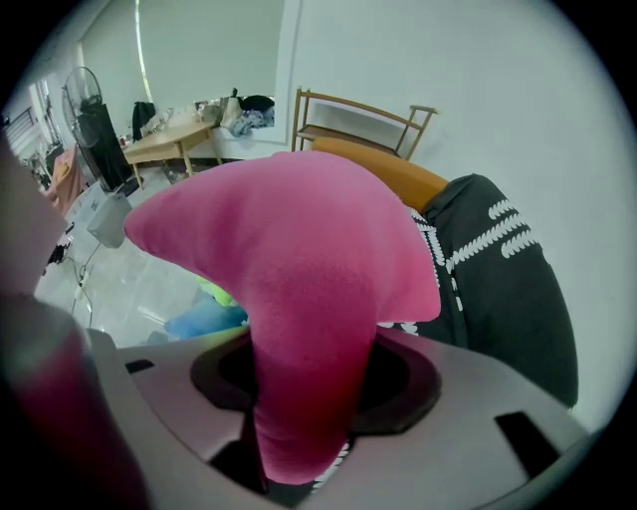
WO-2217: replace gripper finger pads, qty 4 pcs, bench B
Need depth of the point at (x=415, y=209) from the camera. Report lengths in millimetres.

562 millimeters

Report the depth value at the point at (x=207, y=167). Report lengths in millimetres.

1235 millimeters

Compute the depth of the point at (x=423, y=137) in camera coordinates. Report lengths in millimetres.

788 millimeters

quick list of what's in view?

A pink plush object, a black garment with white markings, a wooden table, a standing fan, a wooden rack and part of the gripper.

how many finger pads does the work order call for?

The work order calls for 4 pcs.

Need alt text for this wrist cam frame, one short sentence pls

A gripper camera view of a curved plush object in front of a chair, with a room behind it.

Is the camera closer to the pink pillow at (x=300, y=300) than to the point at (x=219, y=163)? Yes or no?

yes

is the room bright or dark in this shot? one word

Bright

